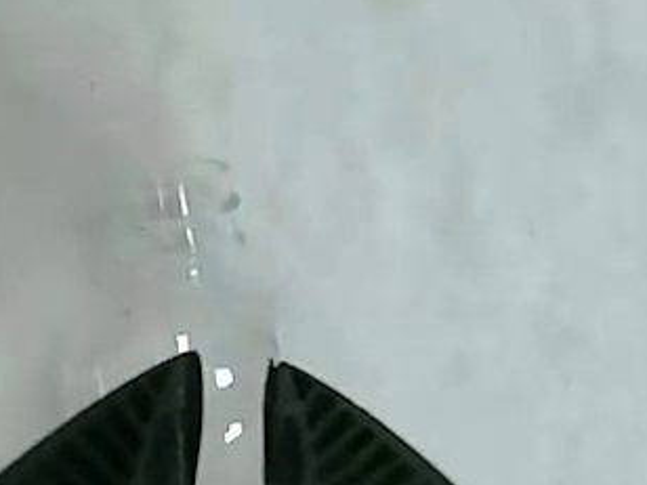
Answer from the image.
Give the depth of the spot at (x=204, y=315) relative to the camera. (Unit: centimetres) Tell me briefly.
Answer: The range from the camera to the spot at (x=204, y=315) is 16.3 cm.
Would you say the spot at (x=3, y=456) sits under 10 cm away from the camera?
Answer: nope
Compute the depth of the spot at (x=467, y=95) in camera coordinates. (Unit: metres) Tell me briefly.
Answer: From the lens, the spot at (x=467, y=95) is about 0.152 m away.
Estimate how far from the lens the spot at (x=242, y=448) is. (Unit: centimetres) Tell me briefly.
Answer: The depth of the spot at (x=242, y=448) is 17.0 cm.
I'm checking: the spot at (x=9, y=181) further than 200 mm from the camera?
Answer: nope
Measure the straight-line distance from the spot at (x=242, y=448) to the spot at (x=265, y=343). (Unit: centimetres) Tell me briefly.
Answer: Taking depth into account, the spot at (x=242, y=448) and the spot at (x=265, y=343) are 2.1 cm apart.
